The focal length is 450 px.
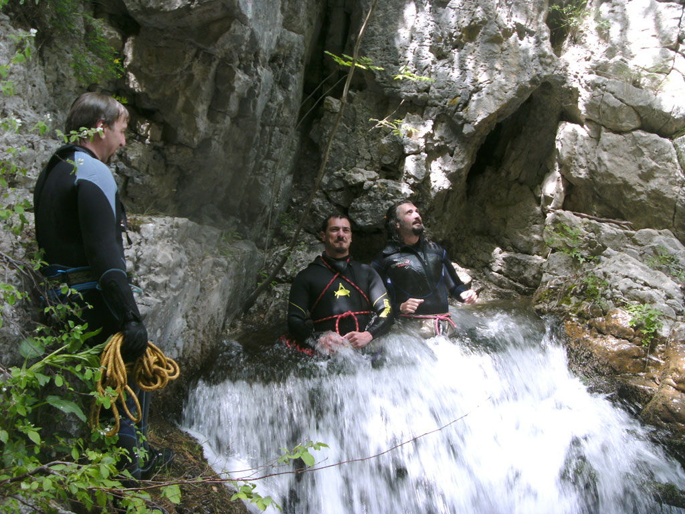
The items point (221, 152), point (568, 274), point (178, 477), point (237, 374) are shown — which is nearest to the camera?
point (178, 477)

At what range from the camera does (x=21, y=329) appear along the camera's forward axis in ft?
6.11

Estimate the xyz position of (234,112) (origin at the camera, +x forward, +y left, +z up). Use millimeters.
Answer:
(4070, 972, 1297)

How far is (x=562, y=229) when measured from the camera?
18.0ft

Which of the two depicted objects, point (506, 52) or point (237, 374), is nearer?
point (237, 374)

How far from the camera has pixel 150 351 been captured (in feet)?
6.97

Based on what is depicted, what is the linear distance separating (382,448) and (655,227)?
4236mm

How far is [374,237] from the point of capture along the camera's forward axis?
5.54 metres

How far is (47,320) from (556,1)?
6668 millimetres

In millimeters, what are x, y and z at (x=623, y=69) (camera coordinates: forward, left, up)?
(5371, -3339, 2219)

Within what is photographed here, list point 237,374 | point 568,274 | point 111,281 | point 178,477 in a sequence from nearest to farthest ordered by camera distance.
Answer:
point 111,281
point 178,477
point 237,374
point 568,274

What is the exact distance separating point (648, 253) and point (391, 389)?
11.6 ft

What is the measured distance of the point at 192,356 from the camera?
3594 millimetres

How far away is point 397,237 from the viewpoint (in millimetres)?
4684

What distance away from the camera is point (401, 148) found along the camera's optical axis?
5398mm

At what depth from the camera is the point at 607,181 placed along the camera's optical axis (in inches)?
209

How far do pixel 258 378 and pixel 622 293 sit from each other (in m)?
3.58

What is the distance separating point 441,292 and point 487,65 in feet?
9.10

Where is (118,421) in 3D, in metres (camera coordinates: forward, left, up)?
(1.83, 0.91, -0.67)

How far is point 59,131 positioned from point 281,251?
359 cm

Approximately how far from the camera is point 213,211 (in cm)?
456

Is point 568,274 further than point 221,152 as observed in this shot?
Yes

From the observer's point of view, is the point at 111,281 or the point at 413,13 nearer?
the point at 111,281
